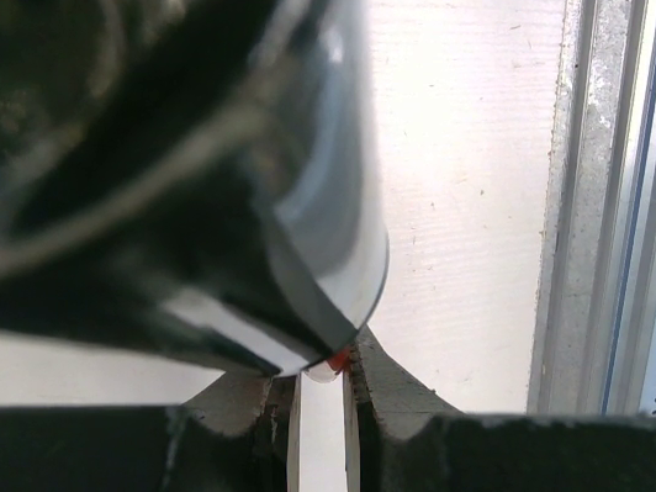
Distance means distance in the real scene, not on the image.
> Point <497, 398> from point <501, 359>, distance? Round it.
3 cm
> Depth of point <421, 280> from the viewer? Round it.
27 cm
> Quick one: depth of point <533, 98>? Round it.
26 cm
